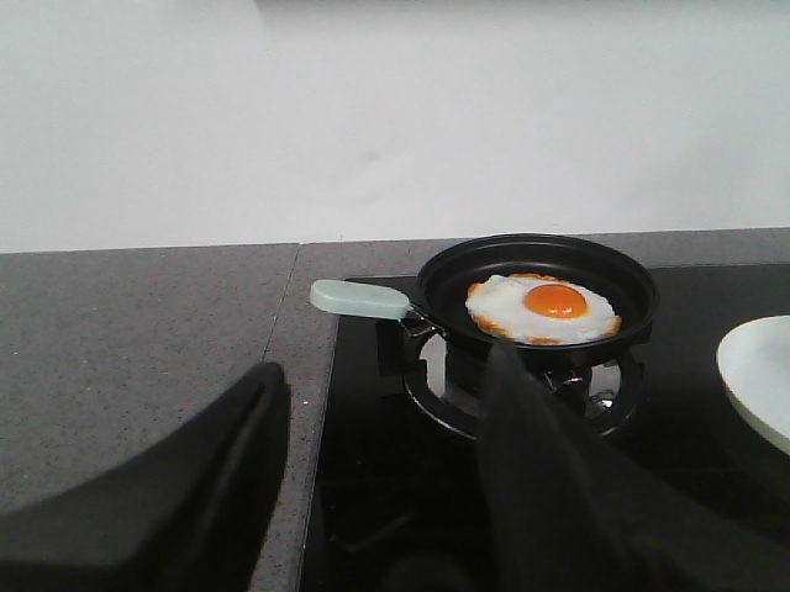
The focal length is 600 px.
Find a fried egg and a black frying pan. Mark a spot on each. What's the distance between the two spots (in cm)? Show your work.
Fried egg: at (543, 310), depth ≈ 42.2 cm
Black frying pan: at (494, 263), depth ≈ 49.7 cm
Difference across the image ≈ 4.0 cm
Depth difference = 49.7 - 42.2 = 7.5 cm
Total distance = √(difference across the image² + depth difference²) = √(4.0² + 7.5²) = 8.5 cm
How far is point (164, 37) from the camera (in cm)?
61.3
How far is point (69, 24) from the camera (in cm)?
60.4
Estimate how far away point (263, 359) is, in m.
0.514
